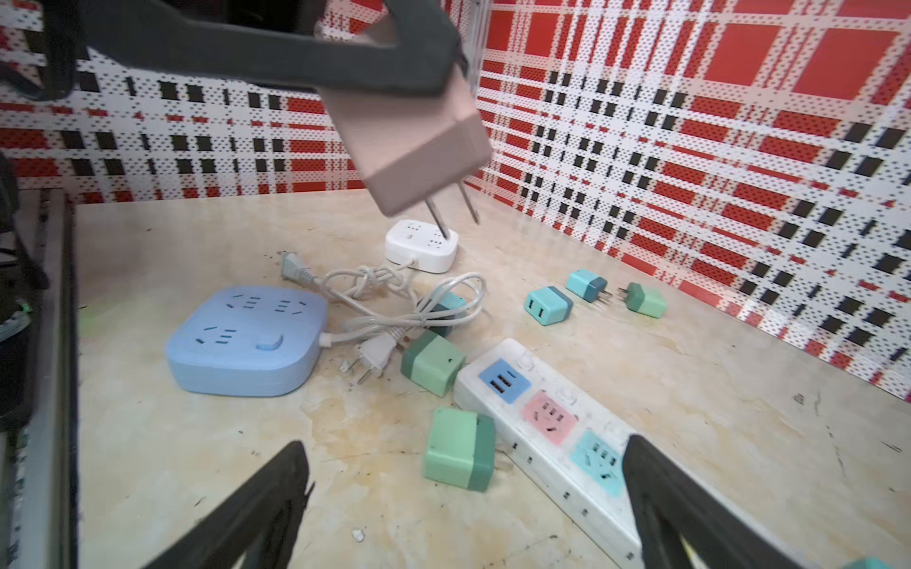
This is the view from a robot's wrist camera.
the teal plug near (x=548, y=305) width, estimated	2 in
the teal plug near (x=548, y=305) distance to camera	15 in
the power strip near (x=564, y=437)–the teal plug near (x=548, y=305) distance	7 in
